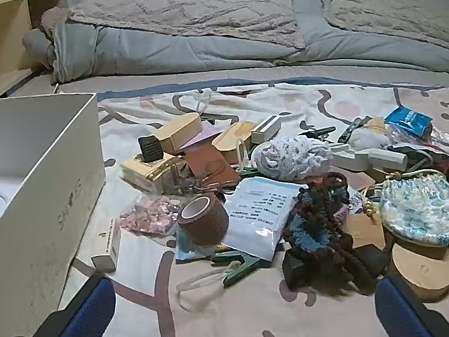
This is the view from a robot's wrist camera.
- Cutting the photo along a vertical line between the white cardboard shoebox at (28, 153) and the tape roll at (204, 220), which half, right or left, would the white cardboard shoebox at (28, 153) end up in?
- Left
- Cutting the photo along a vertical line between the tape roll at (204, 220) and the white cardboard shoebox at (28, 153), which half, left or right, would the white cardboard shoebox at (28, 153) end up in?
- Left
- If the photo is cropped starting at the upper edge, would the tape roll at (204, 220) be removed before the white cardboard shoebox at (28, 153)?
- No
- After applying np.flipud to the image, which would appear higher, the tape roll at (204, 220) or the white cardboard shoebox at (28, 153)?
- The tape roll
